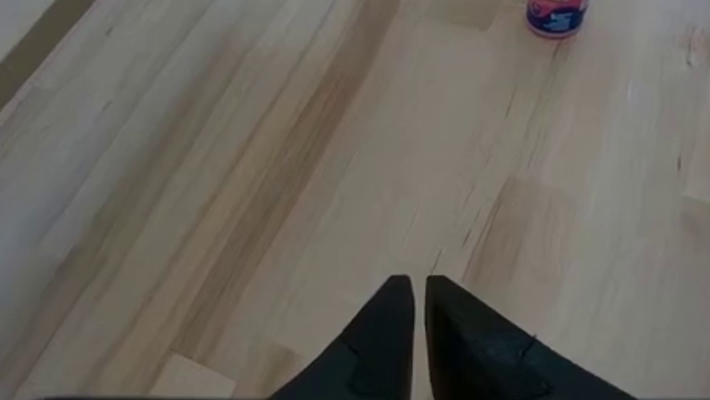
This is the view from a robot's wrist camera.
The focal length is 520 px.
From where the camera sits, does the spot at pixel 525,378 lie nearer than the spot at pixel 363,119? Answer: yes
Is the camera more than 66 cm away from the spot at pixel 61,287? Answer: no
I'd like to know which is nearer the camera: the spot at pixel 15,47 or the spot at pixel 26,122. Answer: The closer one is the spot at pixel 15,47.
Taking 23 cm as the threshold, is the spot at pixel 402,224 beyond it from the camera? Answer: yes
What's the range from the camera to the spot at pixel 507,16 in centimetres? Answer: That's 35.4 cm.
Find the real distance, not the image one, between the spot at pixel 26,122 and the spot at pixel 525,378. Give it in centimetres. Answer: About 41.2 cm, straight-line.
